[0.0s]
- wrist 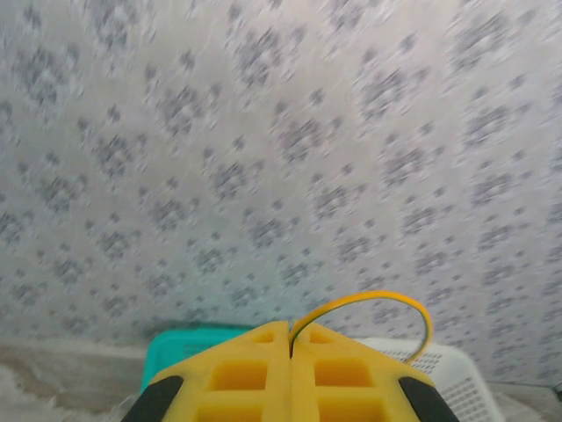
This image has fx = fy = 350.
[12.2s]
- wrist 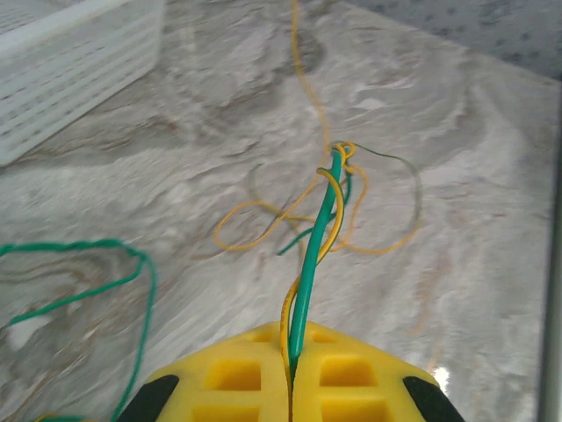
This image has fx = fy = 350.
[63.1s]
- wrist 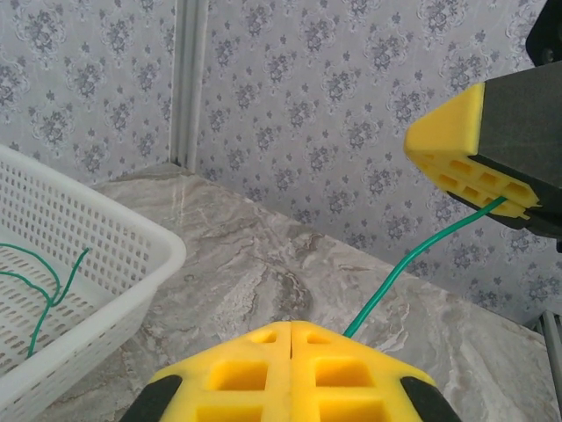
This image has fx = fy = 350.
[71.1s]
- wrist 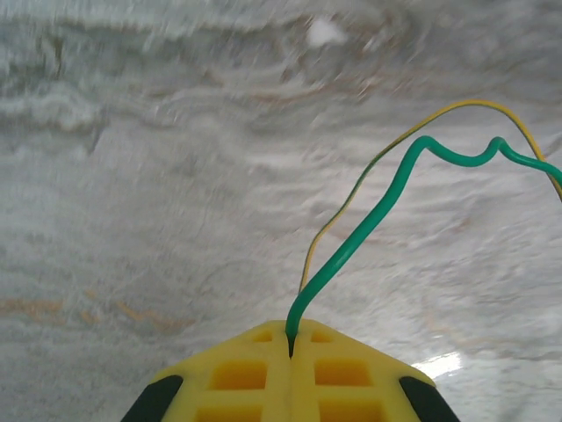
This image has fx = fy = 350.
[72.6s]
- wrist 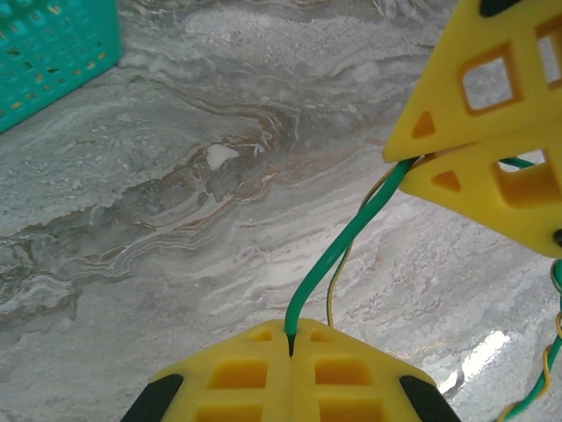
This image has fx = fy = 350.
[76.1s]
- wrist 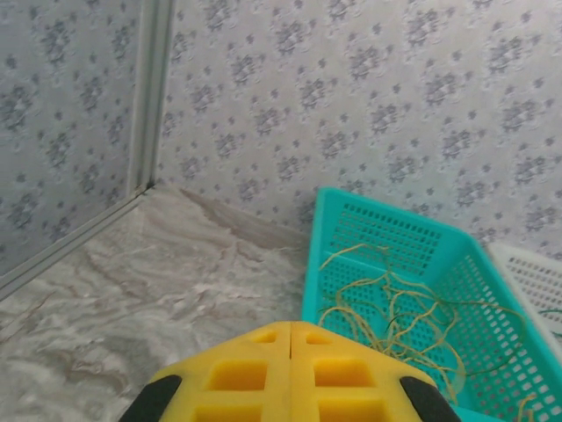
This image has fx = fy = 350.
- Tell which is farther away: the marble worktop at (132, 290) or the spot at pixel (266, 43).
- the spot at pixel (266, 43)
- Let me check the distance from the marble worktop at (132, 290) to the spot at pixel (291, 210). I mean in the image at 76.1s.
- about 311 millimeters
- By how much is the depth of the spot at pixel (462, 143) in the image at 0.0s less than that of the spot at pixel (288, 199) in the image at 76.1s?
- 265 millimeters
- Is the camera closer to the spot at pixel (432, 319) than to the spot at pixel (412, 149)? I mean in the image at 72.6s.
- no
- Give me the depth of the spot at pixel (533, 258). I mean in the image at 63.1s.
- about 514 millimeters
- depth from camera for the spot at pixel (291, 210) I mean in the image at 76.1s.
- about 626 millimeters
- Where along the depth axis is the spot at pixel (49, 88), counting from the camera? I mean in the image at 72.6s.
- about 227 millimeters
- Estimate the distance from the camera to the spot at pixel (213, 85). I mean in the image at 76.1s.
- about 559 millimeters
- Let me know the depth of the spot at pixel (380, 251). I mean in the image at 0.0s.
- about 450 millimeters
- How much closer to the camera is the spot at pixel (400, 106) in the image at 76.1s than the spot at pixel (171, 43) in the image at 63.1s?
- 118 millimeters
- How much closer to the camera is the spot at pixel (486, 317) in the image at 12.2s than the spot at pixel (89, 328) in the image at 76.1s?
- 98 millimeters
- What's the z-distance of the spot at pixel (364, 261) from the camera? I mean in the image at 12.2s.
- about 261 millimeters
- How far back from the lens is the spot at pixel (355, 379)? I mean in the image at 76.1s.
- about 71 millimeters
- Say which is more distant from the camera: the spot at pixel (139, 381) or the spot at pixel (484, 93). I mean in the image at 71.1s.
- the spot at pixel (484, 93)
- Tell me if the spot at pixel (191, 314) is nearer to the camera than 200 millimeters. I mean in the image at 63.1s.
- no
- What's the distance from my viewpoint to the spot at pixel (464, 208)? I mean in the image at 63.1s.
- about 538 millimeters
